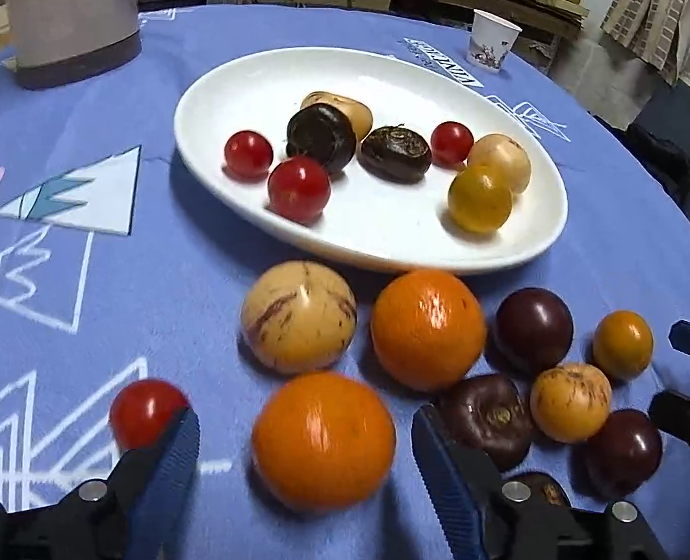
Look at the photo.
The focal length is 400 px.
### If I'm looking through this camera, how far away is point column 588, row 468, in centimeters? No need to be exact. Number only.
14

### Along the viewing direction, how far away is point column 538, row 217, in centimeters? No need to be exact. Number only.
23

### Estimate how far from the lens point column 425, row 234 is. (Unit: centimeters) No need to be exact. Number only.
22

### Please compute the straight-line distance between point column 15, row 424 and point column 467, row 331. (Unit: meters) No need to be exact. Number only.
0.18

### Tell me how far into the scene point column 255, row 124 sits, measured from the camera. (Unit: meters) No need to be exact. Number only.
0.26

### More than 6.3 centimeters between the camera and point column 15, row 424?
yes

